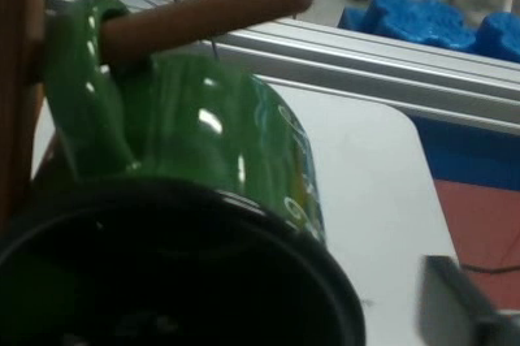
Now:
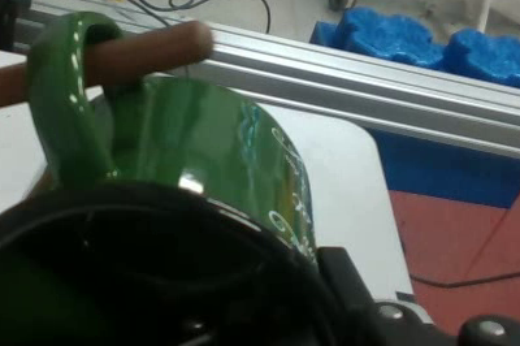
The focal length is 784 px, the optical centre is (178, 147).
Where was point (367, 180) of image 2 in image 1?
[409, 164]
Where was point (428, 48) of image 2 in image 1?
[460, 32]
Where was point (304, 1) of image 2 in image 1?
out of view
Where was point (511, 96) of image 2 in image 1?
out of view
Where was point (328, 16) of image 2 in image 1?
[351, 3]
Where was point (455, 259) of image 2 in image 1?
[490, 247]
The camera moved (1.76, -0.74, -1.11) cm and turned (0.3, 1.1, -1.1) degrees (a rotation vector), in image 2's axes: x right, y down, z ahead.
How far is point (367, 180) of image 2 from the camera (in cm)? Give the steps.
Same point in image 1: (409, 164)
Lens distortion: small
Corrected for the turn = (409, 164) rotated by (-0.3, -1.1, 1.1) degrees = (392, 172)
Shift in x = 392 - 367 = 25 px
Pixels from centre = 392 - 178 = 214 px
Depth = (focal length * move right - pixels from centre * move ahead) / shift = (784 * 1.76 - 214 * (-1.11)) / 25 = (1379.84 - (-237.54)) / 25 = 1617.38 / 25 = 64.7 cm
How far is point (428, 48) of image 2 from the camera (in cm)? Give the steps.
Same point in image 1: (460, 32)
Lens distortion: small
Corrected for the turn = (460, 32) rotated by (-0.3, -1.1, 1.1) degrees = (445, 42)
Shift in x = 445 - 428 = 17 px
Pixels from centre = 445 - 178 = 267 px
Depth = (focal length * move right - pixels from centre * move ahead) / shift = (784 * 1.76 - 267 * (-1.11)) / 17 = (1379.84 - (-296.37)) / 17 = 1676.21 / 17 = 98.6 cm
